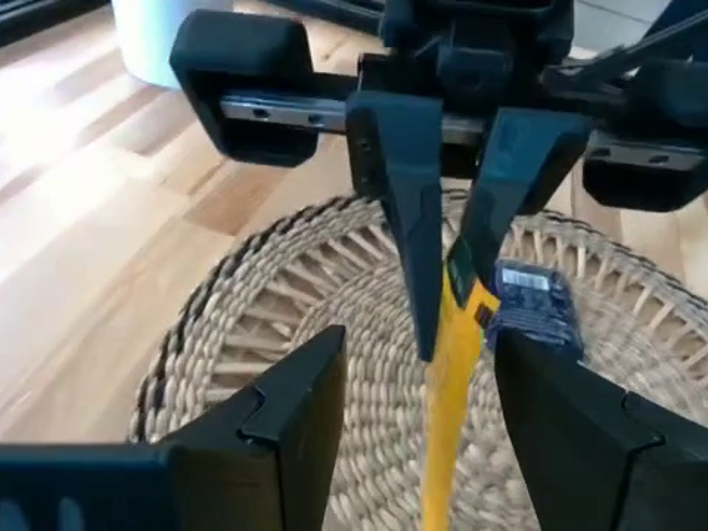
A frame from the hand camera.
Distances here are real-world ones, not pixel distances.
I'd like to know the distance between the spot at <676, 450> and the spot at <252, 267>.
0.260m.
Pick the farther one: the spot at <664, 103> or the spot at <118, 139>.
The spot at <118, 139>.
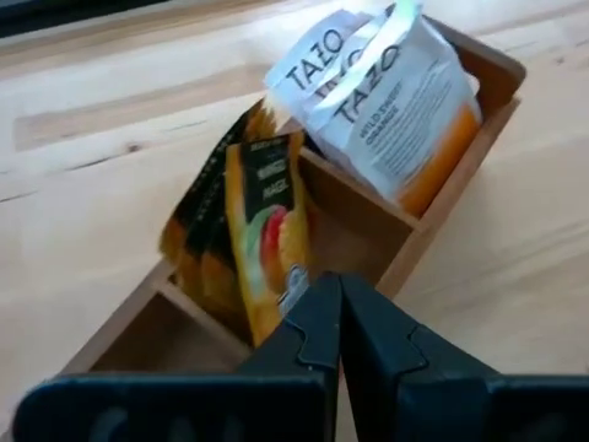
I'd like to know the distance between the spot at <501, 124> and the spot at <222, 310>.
0.143m.
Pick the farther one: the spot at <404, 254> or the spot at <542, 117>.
The spot at <542, 117>.
